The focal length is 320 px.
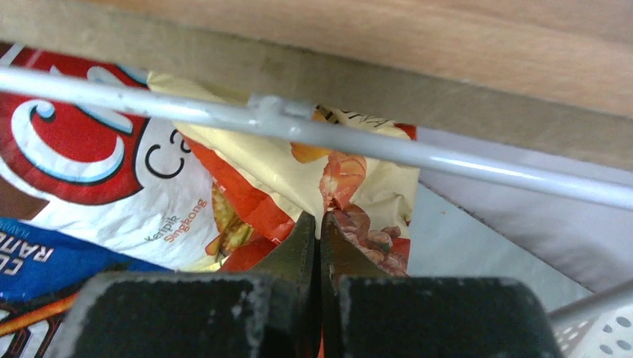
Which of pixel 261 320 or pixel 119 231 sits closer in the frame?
pixel 261 320

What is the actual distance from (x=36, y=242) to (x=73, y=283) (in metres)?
0.03

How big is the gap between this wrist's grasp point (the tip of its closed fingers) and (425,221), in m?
0.22

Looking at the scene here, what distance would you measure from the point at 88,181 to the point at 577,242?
1.269ft

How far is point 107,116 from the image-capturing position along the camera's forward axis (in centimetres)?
12.8

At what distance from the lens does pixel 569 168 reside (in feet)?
0.88

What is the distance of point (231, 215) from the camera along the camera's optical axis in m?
0.18

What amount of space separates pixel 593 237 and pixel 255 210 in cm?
31.8

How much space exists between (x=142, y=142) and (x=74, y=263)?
0.304 feet

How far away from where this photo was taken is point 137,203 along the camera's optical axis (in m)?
0.15

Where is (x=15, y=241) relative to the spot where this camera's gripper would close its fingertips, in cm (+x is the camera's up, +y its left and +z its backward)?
(-1.3, 14.9, -0.7)

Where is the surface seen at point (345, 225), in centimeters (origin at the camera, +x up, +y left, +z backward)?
(-1.9, -1.2, -13.9)

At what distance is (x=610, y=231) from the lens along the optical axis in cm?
27.8

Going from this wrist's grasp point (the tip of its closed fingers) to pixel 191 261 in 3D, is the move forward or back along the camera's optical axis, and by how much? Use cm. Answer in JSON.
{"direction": "forward", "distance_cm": 3.7}

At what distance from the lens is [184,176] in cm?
15.7

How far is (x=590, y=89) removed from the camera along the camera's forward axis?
4.6 cm

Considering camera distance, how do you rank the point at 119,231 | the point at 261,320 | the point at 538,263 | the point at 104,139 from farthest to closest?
the point at 538,263, the point at 119,231, the point at 104,139, the point at 261,320

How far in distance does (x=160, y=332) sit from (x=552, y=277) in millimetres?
386

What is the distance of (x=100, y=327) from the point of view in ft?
0.10

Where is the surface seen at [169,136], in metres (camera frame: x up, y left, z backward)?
(0.020, 0.069, -0.147)

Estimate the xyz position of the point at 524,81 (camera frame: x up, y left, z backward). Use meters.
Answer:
(0.014, -0.030, -0.046)

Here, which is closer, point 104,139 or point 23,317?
point 104,139

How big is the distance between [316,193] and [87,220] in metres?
0.10

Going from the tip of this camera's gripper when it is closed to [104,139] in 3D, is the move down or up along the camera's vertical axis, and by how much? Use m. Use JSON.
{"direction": "up", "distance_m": 0.034}

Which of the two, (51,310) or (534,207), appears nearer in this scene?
(51,310)

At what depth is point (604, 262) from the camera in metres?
0.30

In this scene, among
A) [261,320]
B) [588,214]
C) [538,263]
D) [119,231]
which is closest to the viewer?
[261,320]
